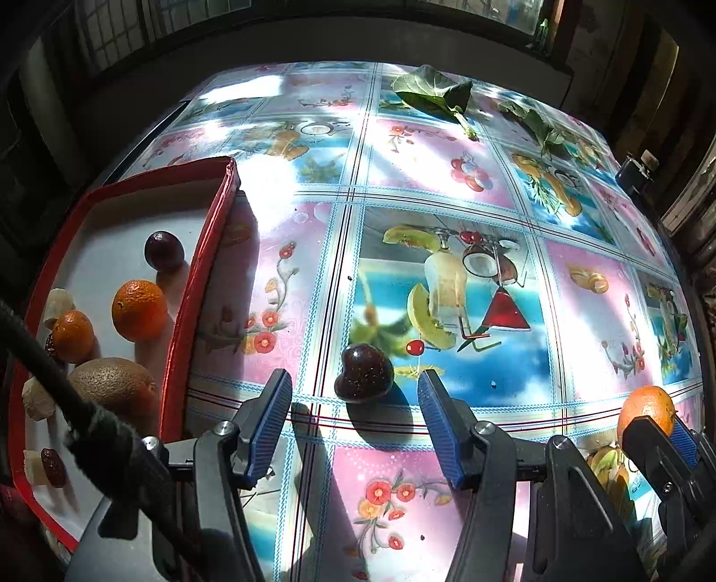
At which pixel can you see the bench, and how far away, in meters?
(447, 179), 0.199 meters

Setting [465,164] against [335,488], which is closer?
[335,488]

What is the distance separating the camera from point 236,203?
18.1 centimetres

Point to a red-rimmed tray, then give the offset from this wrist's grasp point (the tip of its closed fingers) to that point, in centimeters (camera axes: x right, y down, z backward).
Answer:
[209, 250], offset (-7.9, -6.4, -0.4)

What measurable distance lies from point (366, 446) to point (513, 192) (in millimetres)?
225

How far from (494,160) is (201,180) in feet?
0.874

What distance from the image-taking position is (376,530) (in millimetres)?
94

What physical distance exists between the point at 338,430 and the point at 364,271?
0.285 ft

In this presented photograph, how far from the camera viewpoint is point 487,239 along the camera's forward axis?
0.561 feet

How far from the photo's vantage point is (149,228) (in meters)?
0.169

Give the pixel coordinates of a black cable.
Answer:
(66,403)

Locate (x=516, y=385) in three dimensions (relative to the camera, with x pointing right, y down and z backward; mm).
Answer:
(88, 45, -127)

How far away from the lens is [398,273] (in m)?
0.156

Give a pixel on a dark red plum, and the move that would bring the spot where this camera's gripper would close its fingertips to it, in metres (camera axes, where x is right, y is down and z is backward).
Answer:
[364, 372], offset (0.004, -0.007, 0.022)

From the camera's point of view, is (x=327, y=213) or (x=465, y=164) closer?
(x=327, y=213)

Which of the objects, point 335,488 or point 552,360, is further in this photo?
point 552,360

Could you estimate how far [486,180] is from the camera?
0.665ft

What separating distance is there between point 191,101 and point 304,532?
0.539m

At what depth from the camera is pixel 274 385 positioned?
101 millimetres

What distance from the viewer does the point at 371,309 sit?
0.145 m

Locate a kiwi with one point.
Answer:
(115, 385)

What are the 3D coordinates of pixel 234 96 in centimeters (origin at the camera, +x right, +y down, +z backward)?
(-17.7, -30.5, -29.3)
